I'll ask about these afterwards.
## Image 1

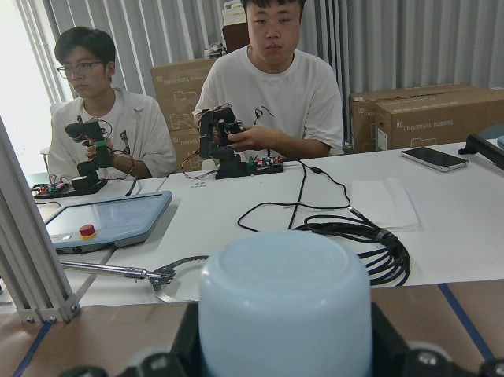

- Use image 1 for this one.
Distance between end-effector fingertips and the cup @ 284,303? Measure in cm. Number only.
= 6.1
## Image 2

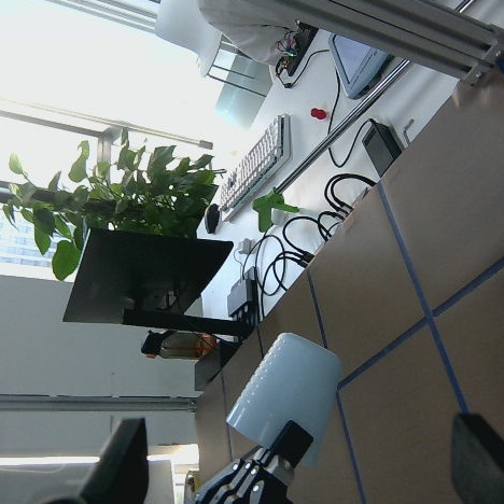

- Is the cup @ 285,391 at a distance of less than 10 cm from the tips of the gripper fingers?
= Nope.
